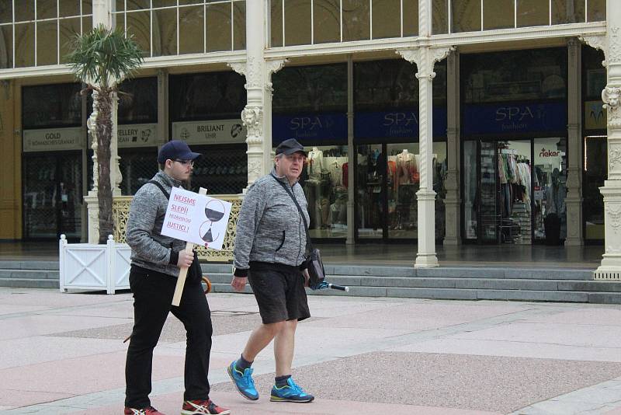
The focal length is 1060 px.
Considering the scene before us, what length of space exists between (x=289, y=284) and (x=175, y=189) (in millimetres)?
1238

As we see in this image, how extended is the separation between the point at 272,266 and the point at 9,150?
931 inches

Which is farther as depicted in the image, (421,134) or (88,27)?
(88,27)

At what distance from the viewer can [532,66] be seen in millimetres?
23703

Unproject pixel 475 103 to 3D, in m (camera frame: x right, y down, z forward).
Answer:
(3.80, -2.39, 24.33)

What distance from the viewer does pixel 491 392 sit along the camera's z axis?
7762 mm

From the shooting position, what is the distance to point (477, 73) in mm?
24297

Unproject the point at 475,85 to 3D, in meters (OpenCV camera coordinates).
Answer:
(3.80, -2.81, 24.30)

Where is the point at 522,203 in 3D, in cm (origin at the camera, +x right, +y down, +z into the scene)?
(487, -10, 2431)

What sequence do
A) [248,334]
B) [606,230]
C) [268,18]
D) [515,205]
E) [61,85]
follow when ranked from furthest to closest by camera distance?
[61,85] > [515,205] > [268,18] > [606,230] > [248,334]

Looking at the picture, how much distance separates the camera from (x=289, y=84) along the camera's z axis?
26.1 m

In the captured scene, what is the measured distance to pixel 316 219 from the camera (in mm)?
26375

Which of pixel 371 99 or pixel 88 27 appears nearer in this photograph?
pixel 88 27

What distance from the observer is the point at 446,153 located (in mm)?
24625

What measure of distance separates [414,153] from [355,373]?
16.7 metres

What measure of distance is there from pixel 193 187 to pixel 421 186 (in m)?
11.4

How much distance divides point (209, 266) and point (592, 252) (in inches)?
290

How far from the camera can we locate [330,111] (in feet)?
84.6

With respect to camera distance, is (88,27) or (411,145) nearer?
(88,27)

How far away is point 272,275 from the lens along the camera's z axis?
295 inches

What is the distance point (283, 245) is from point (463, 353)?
9.80ft

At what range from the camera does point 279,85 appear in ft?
85.8

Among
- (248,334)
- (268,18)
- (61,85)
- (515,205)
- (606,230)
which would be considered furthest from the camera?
(61,85)
